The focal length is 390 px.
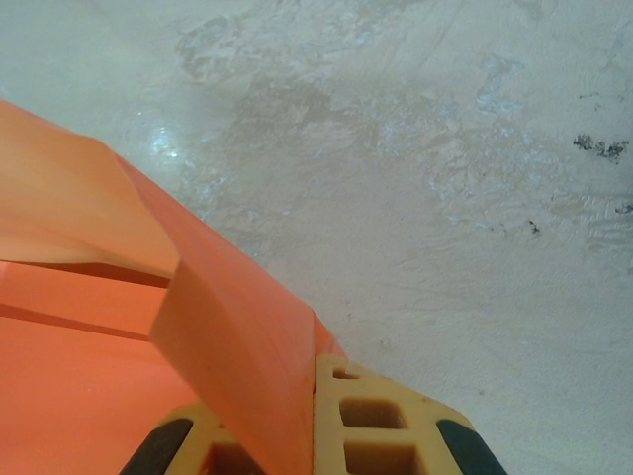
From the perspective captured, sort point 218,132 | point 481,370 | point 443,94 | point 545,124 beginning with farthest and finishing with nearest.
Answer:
point 218,132, point 443,94, point 545,124, point 481,370

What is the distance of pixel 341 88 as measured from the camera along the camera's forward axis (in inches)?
12.32

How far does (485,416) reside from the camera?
212 mm

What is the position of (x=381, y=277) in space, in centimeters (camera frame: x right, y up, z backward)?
(4.3, -2.7, -25.1)

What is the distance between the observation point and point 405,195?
269 mm

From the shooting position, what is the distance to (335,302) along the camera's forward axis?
0.25m

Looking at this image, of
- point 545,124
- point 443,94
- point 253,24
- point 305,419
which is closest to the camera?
point 305,419

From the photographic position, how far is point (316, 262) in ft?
0.86

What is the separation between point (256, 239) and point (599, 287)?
0.21 metres

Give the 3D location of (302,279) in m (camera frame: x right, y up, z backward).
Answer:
(-0.008, -0.030, -0.261)

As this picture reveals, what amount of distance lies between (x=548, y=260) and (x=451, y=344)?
0.08 meters

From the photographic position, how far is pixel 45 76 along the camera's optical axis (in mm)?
392

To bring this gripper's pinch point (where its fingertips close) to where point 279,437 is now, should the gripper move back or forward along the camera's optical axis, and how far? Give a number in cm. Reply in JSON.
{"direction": "back", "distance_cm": 3.4}

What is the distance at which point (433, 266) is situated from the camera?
0.811 ft

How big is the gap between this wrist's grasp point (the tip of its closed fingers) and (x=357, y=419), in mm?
22

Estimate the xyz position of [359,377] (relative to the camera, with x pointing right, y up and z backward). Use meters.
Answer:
(0.010, -0.030, -0.082)

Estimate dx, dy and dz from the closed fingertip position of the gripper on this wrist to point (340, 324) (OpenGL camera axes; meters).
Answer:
(0.016, -0.022, -0.151)

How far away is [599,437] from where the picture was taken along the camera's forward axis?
0.20m

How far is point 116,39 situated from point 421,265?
1.234 feet

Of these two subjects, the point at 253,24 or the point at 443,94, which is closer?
the point at 443,94

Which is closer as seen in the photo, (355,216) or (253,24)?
(355,216)

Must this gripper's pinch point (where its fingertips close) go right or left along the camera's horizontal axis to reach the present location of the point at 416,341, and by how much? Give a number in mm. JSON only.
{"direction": "right", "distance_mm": 61}

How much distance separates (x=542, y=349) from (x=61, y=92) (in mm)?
457

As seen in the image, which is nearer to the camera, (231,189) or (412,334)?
(412,334)

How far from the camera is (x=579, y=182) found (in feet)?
0.82

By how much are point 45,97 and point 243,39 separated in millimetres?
207

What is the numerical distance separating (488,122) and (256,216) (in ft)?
0.59
